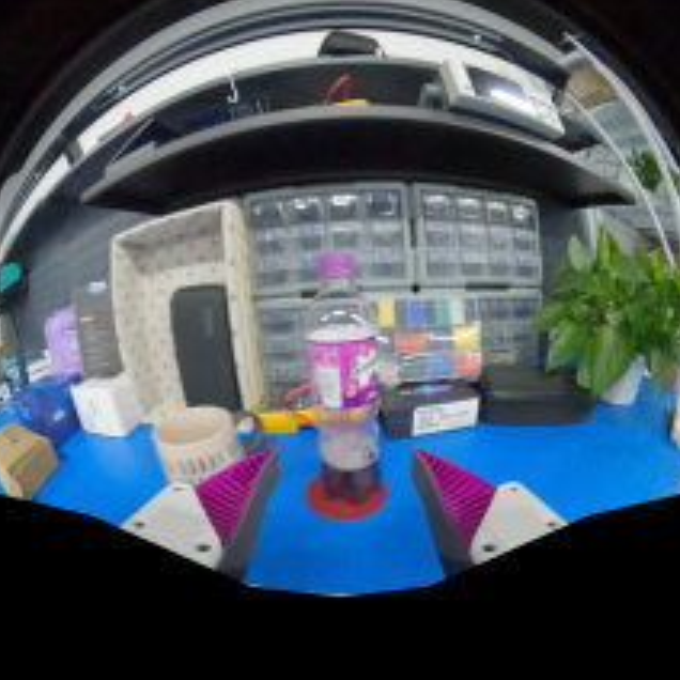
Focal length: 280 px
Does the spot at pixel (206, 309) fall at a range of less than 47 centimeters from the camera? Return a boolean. true
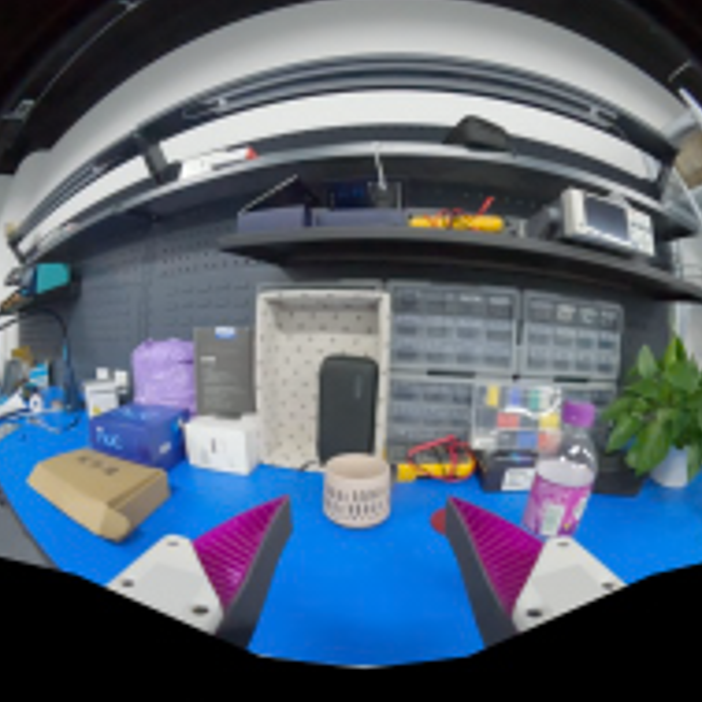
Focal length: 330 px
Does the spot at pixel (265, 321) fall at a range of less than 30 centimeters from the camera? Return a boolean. false
